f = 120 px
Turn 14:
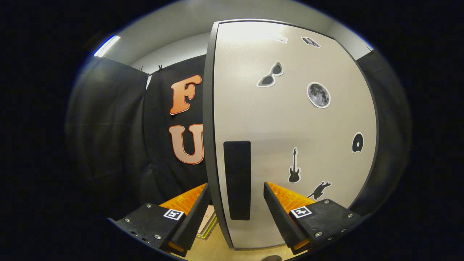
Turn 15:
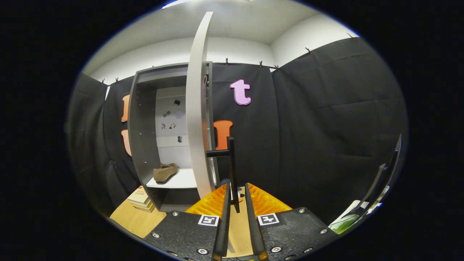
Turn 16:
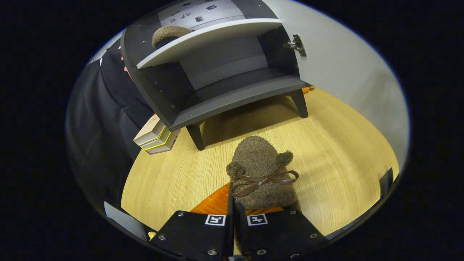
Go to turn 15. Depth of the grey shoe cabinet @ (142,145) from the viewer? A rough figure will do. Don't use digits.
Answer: forty-four centimetres
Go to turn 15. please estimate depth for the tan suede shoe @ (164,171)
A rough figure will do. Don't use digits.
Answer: forty-five centimetres
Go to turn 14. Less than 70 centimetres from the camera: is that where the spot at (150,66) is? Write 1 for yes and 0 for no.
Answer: 0
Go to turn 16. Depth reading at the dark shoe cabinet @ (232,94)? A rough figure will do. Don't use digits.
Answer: twenty-six centimetres
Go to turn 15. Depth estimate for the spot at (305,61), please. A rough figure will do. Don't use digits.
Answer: sixty-seven centimetres
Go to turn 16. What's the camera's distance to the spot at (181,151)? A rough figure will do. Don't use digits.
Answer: thirty-seven centimetres
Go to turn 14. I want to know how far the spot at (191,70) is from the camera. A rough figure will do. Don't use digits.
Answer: seventy-seven centimetres
